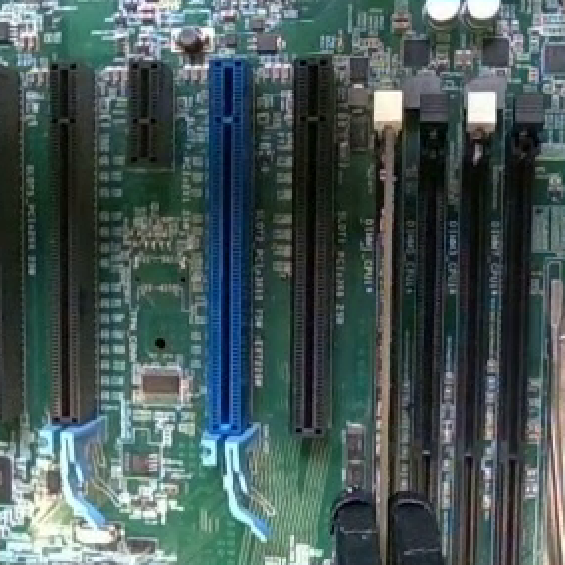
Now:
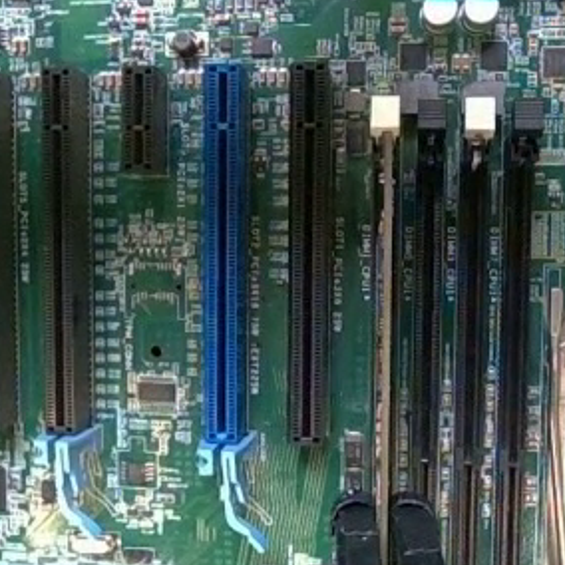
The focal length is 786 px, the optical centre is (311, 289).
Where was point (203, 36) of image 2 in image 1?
[209, 32]
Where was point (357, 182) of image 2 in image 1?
[359, 176]
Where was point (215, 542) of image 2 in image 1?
[218, 533]
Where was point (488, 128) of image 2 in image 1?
[489, 122]
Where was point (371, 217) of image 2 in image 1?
[373, 212]
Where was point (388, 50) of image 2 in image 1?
[392, 46]
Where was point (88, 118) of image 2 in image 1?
[94, 112]
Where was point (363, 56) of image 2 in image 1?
[366, 52]
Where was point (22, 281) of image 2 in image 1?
[29, 273]
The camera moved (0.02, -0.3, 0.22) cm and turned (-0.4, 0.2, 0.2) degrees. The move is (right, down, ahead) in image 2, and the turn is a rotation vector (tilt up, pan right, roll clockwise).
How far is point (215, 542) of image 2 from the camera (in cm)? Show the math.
Match in image 1: (218, 533)
Lens distortion: small
With the camera's turn undone = (218, 533) rotated by (0.4, -0.2, -0.2) degrees = (216, 527)
Parallax in y = 527 − 542 = -15 px
Pixels from centre = 527 − 289 = 238 px
Depth = (focal length × move down − pixels from centre × move ahead) / parallax = (786 × (-0.3) − 238 × 0.22) / (-15) = (-235.8 − 52.36) / (-15) = -288.16 / (-15) = 19.2 cm
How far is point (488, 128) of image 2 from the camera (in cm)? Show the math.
Match in image 1: (489, 122)
Lens distortion: small
With the camera's turn undone = (489, 122) rotated by (0.4, -0.2, -0.2) degrees = (486, 116)
Parallax in y = 116 − 128 = -12 px
Pixels from centre = 116 − 289 = -173 px
Depth = (focal length × move down − pixels from centre × move ahead) / parallax = (786 × (-0.3) − (-173) × 0.22) / (-12) = (-235.8 − (-38.06)) / (-12) = -197.74 / (-12) = 16.5 cm
